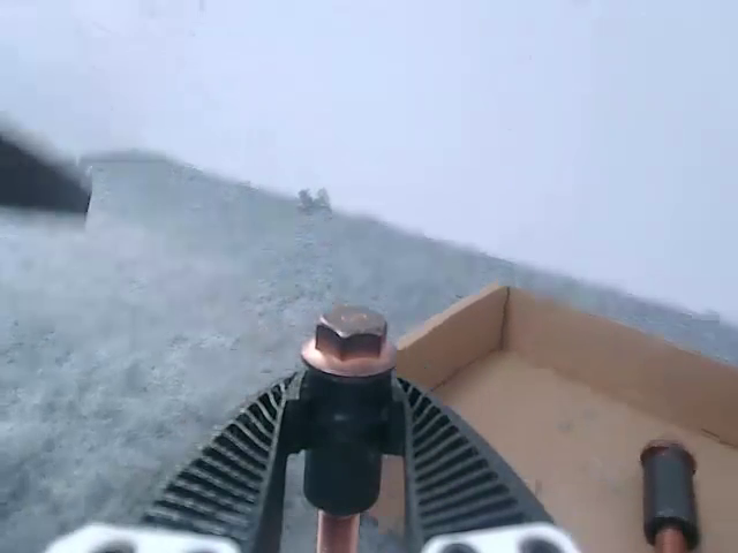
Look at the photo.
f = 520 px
In camera coordinates, the surface at (659, 194) has a depth of 0.37 meters.
In camera coordinates, the sleeve at (343, 445) has a depth of 0.11 meters.
In camera coordinates, the surface at (376, 461) has a depth of 0.12 meters.
In camera coordinates, the box at (575, 356) has a depth of 0.28 meters.
In camera coordinates, the surface at (683, 307) has a depth of 0.39 meters.
In camera coordinates, the surface at (501, 74) has a depth of 0.41 meters.
Looking at the surface at (579, 97) and the surface at (431, 516), the camera sits closer to the surface at (431, 516).
From the lens, the surface at (364, 241) is about 0.45 meters away.
